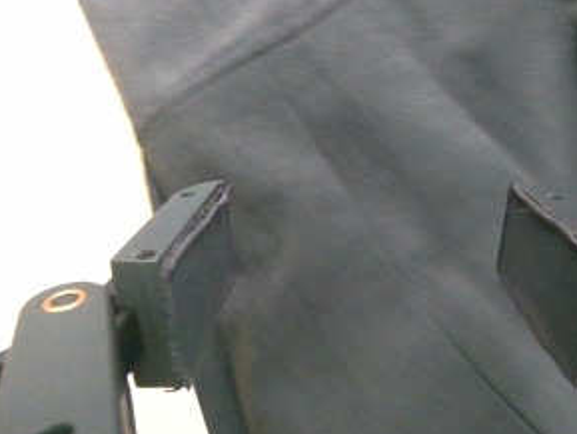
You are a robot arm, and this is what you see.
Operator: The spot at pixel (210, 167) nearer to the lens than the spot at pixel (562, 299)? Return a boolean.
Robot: False
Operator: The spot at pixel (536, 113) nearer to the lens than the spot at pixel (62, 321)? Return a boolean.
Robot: False
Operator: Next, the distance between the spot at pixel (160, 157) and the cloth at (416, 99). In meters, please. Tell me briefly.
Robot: Best guess: 0.116 metres.
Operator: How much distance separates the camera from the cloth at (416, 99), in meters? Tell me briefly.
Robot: Maybe 0.192 metres.
